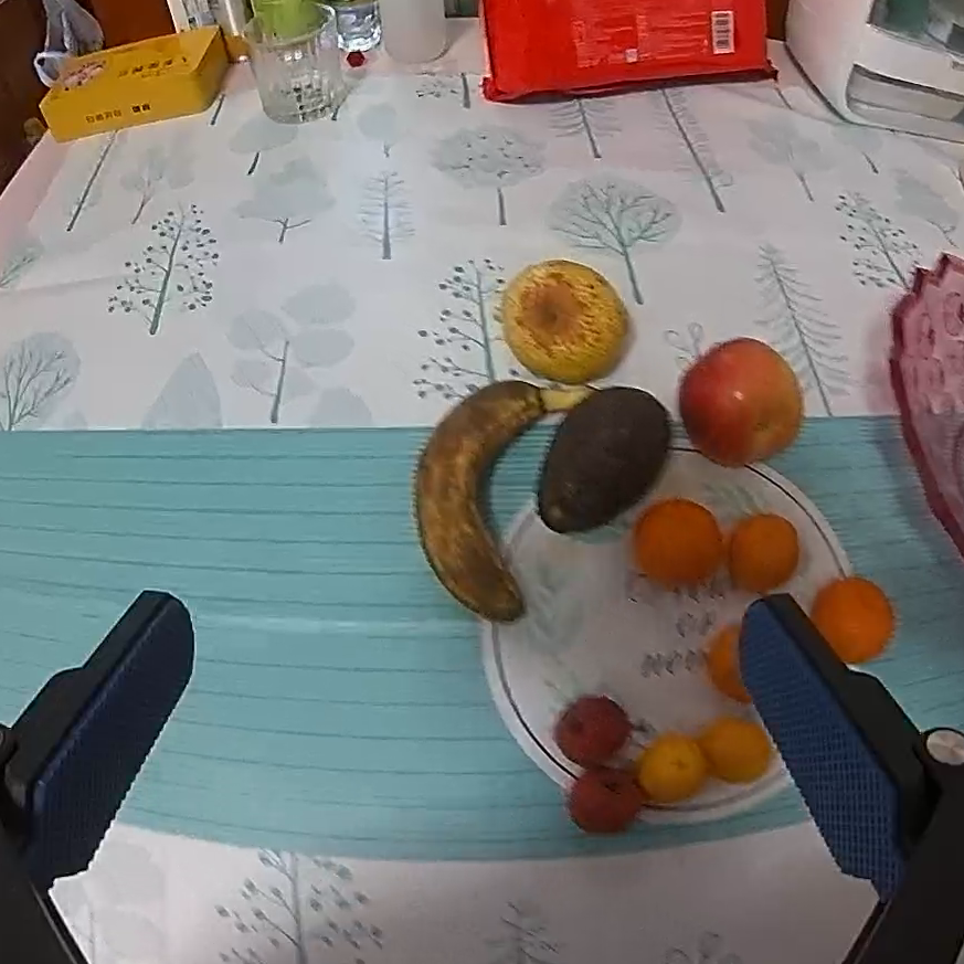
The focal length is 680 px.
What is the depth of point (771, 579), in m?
0.303
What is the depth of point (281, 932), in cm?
23.9
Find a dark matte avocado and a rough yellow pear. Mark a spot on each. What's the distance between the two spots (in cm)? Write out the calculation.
Dark matte avocado: at (603, 461), depth ≈ 31.7 cm
Rough yellow pear: at (564, 320), depth ≈ 35.8 cm
Offset across the image ≈ 7.3 cm
Depth offset = 35.8 - 31.7 = 4.1 cm
Total distance = sqrt(offset across the image^2 + depth offset^2) = sqrt(7.3^2 + 4.1^2) = 8.4 cm
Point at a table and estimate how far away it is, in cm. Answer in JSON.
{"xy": [286, 237], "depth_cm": 46.8}
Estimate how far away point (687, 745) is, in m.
0.257
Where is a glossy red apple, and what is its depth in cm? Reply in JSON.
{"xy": [741, 400], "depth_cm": 32.5}
